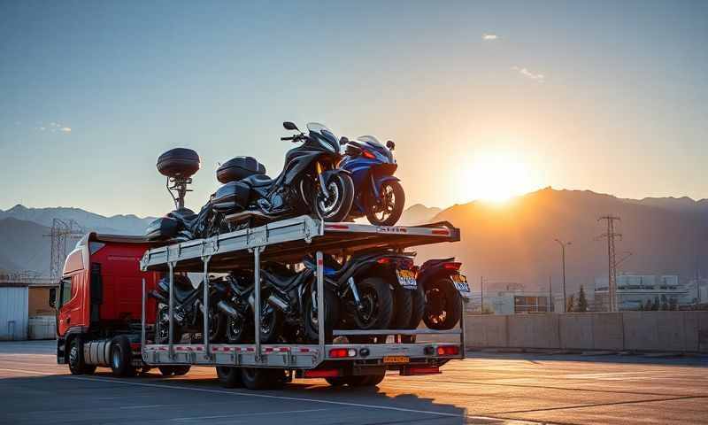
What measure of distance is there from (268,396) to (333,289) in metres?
2.09

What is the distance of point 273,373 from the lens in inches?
591

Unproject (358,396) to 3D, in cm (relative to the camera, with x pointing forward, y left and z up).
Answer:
(1384, -8, -290)

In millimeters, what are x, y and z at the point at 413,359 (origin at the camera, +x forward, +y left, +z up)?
(13820, -942, -2324)

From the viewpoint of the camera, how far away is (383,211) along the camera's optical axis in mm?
14453

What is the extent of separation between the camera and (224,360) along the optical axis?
15547 mm

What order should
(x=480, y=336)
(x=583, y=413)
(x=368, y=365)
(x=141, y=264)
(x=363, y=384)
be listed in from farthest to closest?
(x=480, y=336) > (x=141, y=264) > (x=363, y=384) > (x=368, y=365) > (x=583, y=413)

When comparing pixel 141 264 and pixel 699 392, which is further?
pixel 141 264

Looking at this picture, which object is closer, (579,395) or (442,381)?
(579,395)

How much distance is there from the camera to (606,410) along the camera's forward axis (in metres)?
11.2

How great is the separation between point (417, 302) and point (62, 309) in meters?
12.8

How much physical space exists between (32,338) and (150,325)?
54269mm

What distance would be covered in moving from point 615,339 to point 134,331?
667 inches

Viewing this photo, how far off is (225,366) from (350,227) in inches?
167

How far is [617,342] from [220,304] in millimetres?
18268

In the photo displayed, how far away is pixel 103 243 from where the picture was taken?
21.7 meters

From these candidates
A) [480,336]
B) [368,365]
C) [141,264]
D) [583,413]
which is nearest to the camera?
[583,413]

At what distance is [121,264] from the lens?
71.5 feet

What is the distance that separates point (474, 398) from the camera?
13062 millimetres

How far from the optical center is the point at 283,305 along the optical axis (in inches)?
563

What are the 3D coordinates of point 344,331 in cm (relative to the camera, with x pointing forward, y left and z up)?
(1322, 14, -180)

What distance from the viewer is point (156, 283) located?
68.7 feet

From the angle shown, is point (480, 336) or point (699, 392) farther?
point (480, 336)
